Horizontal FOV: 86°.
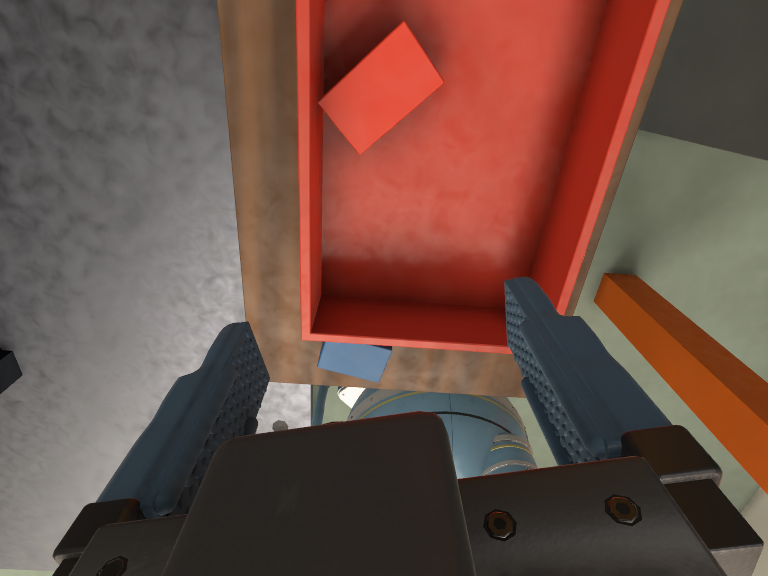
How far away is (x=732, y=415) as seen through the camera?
3.050 ft

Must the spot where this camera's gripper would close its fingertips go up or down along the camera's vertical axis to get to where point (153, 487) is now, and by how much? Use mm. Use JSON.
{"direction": "down", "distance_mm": 28}

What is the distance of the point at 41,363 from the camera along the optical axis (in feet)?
5.238

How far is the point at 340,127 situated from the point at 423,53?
9.5cm

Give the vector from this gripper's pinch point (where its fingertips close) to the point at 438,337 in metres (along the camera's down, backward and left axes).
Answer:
(0.039, -0.303, -0.062)

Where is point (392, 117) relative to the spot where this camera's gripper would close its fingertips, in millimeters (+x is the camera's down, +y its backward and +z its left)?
(-173, -220, -9)

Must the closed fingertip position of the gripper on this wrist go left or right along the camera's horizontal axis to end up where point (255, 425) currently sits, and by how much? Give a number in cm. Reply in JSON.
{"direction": "left", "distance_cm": 4.2}

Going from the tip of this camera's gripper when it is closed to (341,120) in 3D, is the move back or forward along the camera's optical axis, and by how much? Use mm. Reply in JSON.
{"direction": "forward", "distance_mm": 222}

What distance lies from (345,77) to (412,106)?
6.4 centimetres

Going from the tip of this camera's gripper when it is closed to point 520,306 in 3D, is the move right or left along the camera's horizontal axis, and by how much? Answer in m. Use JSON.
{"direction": "right", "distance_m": 0.045}

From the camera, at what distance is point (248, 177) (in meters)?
0.488

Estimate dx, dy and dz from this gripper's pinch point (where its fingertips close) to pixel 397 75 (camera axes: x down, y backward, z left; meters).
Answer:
(-0.203, -0.204, -0.013)

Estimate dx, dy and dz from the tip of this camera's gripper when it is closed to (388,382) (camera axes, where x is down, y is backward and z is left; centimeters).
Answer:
(12.9, -47.8, -0.8)

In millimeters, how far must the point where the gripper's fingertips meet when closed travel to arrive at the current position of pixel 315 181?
280

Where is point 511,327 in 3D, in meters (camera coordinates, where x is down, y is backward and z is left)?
(0.014, -0.145, -0.045)

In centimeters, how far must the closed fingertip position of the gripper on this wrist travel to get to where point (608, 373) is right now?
8.1

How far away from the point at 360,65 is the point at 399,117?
0.178 ft

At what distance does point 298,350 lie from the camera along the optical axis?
606 mm

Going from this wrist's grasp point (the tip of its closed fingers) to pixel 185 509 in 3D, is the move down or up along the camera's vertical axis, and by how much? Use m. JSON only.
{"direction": "down", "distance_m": 0.036}

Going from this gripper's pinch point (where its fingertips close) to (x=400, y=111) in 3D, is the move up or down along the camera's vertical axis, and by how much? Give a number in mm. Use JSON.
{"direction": "up", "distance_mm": 177}
